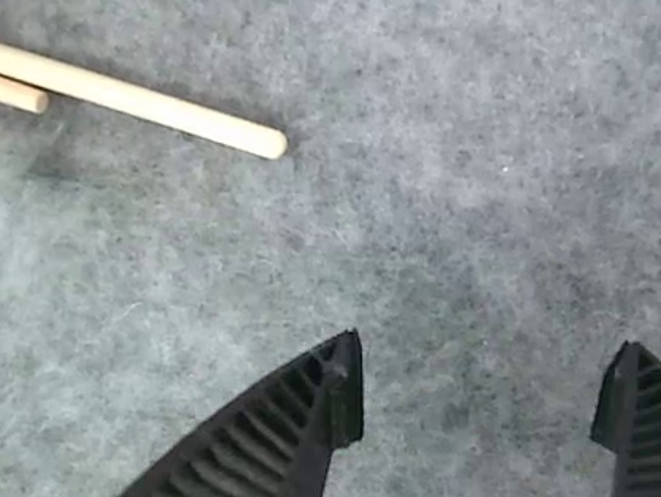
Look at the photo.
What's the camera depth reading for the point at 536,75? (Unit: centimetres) 14.1
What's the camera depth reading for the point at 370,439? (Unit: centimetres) 13.9
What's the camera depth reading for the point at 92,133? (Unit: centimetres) 15.1
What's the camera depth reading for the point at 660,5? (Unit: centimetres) 13.9
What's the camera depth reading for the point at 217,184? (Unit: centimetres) 14.7
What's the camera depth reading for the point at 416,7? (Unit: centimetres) 14.6
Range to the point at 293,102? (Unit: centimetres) 14.7
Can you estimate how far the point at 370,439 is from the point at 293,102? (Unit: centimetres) 6.9
